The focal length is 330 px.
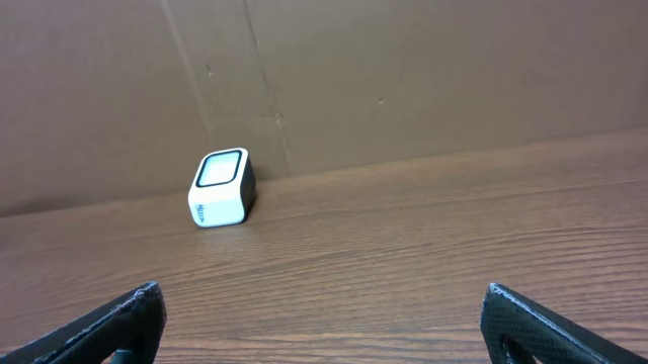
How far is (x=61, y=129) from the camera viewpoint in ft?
2.324

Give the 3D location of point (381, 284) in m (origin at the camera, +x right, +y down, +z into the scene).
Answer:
(0.064, 0.111, 0.348)

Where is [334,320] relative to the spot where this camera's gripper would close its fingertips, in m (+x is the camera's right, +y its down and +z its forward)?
(0.014, 0.101, 0.224)

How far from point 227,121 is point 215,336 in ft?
1.369

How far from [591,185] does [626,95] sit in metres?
0.216

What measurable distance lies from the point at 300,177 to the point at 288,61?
21.6cm

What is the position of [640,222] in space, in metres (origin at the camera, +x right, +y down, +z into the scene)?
(0.342, 0.045, 0.348)

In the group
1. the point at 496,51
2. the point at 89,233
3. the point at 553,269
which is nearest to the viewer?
the point at 553,269

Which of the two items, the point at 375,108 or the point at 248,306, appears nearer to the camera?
the point at 248,306

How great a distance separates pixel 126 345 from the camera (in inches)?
3.10

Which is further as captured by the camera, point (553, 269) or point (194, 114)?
point (194, 114)

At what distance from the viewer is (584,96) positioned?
52.8cm

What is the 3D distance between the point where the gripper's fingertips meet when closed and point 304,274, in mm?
303

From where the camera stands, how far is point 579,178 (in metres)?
0.444

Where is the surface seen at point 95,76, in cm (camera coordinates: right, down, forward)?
(-44.3, -20.5, 63.9)

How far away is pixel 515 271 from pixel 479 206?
12.5cm

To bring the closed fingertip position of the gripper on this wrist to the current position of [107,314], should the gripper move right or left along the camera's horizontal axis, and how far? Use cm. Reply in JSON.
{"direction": "left", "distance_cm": 4.7}

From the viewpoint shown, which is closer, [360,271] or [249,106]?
[360,271]

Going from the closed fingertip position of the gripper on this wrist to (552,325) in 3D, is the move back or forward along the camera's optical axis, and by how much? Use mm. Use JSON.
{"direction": "back", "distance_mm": 27}

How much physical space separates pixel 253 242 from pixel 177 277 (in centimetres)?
10.9

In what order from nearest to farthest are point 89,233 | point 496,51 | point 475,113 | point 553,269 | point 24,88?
point 553,269, point 496,51, point 475,113, point 89,233, point 24,88

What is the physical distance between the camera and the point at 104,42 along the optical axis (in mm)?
605

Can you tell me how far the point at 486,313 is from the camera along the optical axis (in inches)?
3.64

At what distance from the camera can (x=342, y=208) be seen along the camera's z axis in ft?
1.653

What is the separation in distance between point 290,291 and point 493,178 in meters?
0.343

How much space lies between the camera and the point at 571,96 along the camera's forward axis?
1.742 ft

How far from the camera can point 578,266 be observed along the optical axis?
0.314 m
